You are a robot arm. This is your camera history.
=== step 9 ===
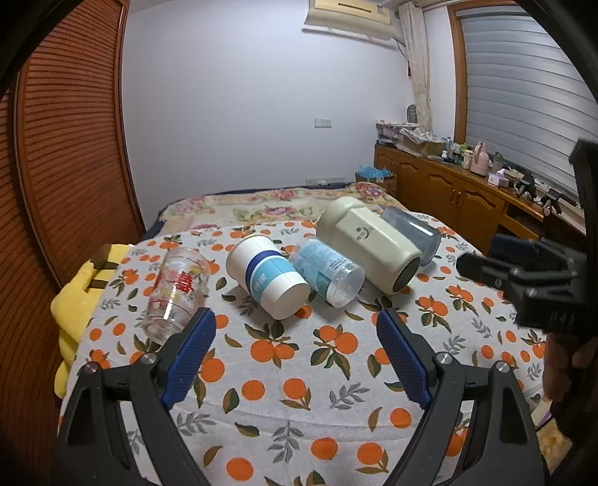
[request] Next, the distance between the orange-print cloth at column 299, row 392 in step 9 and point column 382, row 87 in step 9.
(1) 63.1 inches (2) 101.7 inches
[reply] 2
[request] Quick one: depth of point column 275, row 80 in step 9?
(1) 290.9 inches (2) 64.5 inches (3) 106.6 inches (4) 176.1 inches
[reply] 2
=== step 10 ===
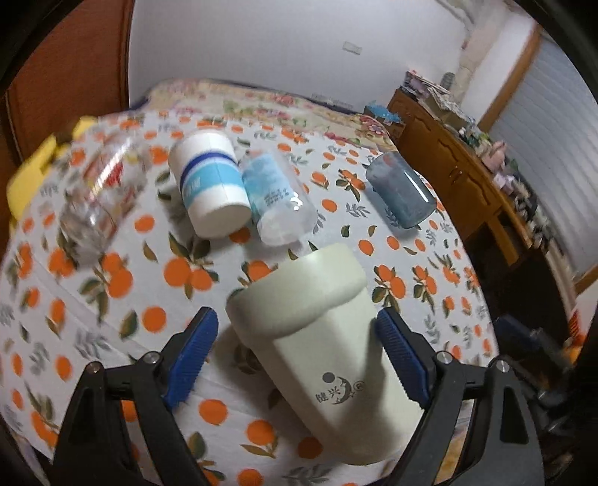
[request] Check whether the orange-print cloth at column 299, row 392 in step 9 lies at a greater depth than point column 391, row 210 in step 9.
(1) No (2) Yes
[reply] 1
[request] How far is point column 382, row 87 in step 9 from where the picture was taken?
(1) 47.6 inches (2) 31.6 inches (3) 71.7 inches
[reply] 3
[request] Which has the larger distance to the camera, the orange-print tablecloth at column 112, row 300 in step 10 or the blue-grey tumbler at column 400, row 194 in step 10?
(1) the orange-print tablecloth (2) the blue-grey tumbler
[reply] 2
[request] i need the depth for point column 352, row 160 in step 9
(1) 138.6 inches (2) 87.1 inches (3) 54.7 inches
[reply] 2
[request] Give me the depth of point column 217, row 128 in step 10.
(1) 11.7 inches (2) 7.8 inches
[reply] 1
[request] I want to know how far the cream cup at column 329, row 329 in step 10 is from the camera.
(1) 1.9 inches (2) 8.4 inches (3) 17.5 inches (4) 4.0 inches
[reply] 4
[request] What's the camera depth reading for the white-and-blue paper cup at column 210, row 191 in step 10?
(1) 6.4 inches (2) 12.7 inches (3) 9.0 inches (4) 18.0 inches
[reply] 1
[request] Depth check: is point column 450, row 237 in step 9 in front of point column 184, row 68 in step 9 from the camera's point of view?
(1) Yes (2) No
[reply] 1
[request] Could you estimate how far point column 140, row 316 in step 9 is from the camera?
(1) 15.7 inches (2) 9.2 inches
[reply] 2
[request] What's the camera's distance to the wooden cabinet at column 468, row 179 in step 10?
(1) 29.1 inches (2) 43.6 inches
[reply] 2
